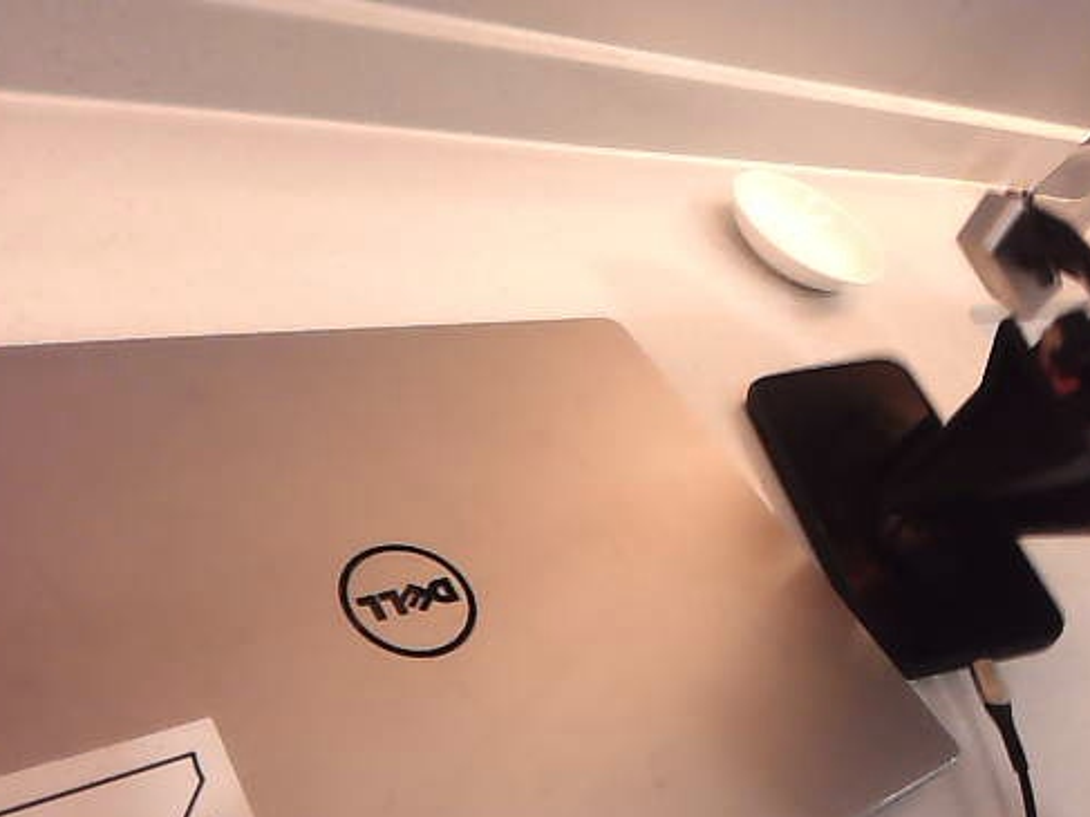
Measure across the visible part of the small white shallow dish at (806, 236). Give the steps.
Physical size ≈ 9.7 cm
Opposite edges: (732, 187), (872, 281)
Size in pixels = √((872 - 732)² + (281 - 187)²) = 169 px
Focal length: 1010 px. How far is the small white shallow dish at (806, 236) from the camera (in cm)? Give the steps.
Distance from the camera = focal length × physical size / size in pixels = 1010 × 9.7 / 169 = 58.0 cm
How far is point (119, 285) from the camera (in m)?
0.355
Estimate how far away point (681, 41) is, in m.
0.583
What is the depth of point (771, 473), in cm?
44.7
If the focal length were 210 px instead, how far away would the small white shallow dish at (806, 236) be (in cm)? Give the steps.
Distance from the camera = focal length × physical size / size in pixels = 210 × 9.7 / 169 = 12.1 cm
